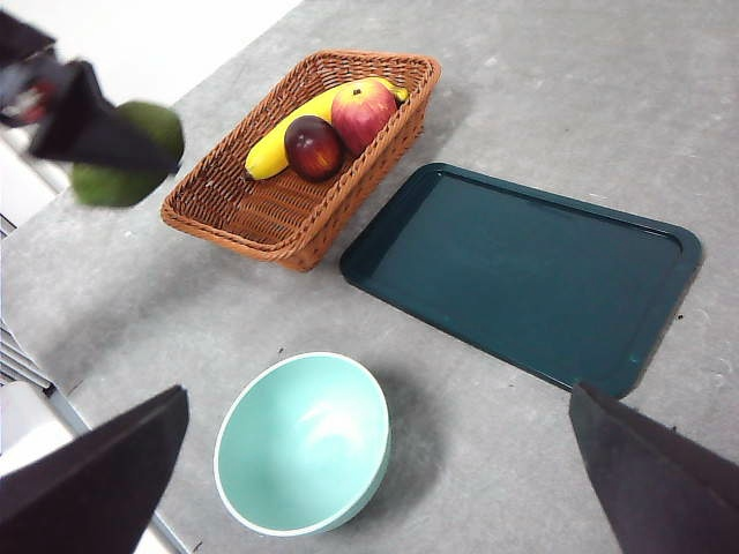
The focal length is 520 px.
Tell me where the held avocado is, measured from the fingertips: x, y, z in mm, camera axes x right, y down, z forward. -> (-179, -90, 229)
